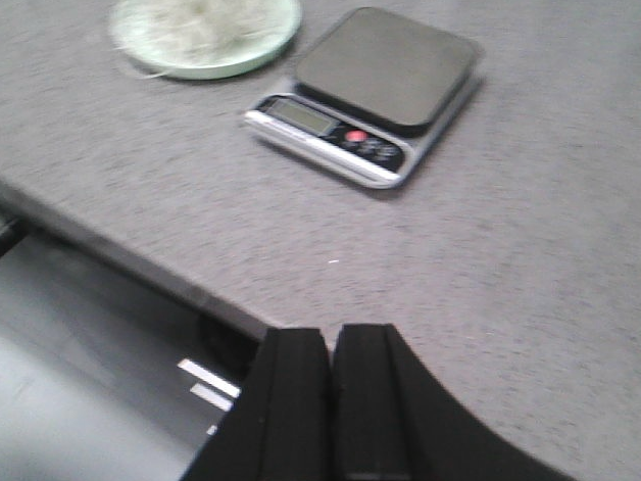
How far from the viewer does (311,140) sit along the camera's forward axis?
0.406 meters

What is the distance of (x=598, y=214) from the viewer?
399 millimetres

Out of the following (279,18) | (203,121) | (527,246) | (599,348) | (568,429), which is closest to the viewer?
(568,429)

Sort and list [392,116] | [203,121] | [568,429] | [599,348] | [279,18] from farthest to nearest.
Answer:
[279,18] → [203,121] → [392,116] → [599,348] → [568,429]

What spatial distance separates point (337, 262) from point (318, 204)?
56 mm

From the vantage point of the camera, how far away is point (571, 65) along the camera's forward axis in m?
0.517

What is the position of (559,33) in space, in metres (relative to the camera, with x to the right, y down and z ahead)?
(0.263, -0.228, 0.553)

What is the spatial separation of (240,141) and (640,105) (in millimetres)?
382

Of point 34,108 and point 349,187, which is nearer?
point 349,187

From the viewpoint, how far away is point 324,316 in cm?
33.7

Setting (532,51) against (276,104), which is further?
(532,51)

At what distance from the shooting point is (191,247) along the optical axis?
366 millimetres

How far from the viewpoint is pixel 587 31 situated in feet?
1.828

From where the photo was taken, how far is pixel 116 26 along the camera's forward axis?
49.3 centimetres

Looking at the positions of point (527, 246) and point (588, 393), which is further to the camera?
point (527, 246)

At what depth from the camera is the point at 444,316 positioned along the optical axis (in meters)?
0.341

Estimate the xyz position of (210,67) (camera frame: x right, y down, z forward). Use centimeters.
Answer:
(-10.2, -16.0, 46.5)

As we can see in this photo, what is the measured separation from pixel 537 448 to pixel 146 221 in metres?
0.300

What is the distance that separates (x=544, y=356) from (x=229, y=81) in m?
0.360

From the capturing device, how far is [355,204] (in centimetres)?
39.6

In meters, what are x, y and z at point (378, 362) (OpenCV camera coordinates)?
(0.011, 0.023, 0.098)

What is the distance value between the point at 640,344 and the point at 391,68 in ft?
0.937

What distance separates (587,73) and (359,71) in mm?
248
